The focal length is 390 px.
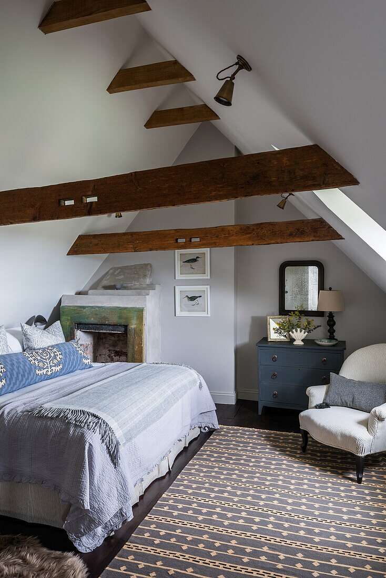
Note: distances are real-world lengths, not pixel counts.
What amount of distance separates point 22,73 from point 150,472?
2.82m

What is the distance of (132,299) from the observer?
477 cm

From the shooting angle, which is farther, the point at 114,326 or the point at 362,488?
the point at 114,326

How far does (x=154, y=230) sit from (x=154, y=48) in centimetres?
229

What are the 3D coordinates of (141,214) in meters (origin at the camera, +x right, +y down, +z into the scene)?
(-0.71, -1.02, 5.34)

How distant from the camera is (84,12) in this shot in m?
2.35

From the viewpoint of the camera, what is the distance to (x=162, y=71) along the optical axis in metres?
3.11

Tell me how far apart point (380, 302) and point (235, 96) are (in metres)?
3.05

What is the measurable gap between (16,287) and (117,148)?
6.06 ft

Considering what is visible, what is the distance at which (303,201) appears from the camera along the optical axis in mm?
3674

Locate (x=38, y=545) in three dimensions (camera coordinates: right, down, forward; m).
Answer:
(-0.85, 1.41, 2.16)

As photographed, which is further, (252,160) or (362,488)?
(362,488)

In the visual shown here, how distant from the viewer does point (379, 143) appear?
3.92ft

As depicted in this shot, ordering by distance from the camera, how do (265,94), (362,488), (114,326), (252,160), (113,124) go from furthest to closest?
1. (114,326)
2. (113,124)
3. (362,488)
4. (252,160)
5. (265,94)

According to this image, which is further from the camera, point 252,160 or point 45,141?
point 45,141

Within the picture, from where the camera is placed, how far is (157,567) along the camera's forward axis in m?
2.00

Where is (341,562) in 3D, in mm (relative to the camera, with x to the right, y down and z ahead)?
(770, 1419, 2031)

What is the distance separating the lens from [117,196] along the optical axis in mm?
2648

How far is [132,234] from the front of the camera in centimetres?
468

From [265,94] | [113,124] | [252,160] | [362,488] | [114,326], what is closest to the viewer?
[265,94]

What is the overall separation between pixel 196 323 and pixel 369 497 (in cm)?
283

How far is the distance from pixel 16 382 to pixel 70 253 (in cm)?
221

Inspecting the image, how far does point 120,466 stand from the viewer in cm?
229
